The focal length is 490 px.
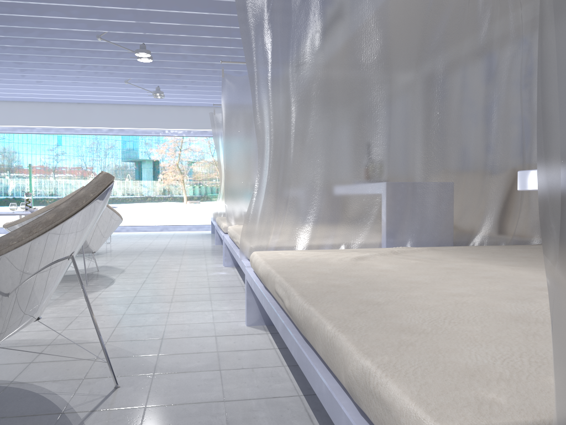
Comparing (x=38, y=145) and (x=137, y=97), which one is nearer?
(x=137, y=97)

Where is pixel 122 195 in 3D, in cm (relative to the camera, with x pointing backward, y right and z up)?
(-1111, -363, 38)

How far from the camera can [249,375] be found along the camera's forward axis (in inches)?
72.3

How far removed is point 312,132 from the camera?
2625 millimetres

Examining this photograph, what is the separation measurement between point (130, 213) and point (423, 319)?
1077 cm

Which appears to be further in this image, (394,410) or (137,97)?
(137,97)

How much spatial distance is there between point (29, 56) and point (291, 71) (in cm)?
525

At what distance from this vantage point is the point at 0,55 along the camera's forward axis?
20.9 ft

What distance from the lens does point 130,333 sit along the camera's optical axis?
7.91 ft

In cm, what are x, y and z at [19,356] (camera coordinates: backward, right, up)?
(-207, -111, -61)

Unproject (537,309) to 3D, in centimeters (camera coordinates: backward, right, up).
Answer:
(-109, 57, -22)

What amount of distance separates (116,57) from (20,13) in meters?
1.56

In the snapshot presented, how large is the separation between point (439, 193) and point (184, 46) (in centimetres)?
438

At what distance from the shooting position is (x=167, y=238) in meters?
7.99

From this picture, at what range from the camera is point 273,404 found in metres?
1.57

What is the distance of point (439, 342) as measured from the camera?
0.89 m

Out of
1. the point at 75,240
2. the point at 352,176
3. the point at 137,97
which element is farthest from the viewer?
the point at 137,97

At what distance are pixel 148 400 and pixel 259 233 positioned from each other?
1144 millimetres

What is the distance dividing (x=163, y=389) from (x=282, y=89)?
160cm

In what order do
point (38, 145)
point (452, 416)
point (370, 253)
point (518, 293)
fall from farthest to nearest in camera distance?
point (38, 145)
point (370, 253)
point (518, 293)
point (452, 416)

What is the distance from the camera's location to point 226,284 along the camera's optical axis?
3776 millimetres

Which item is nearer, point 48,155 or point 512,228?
point 512,228

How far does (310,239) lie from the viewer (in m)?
2.60
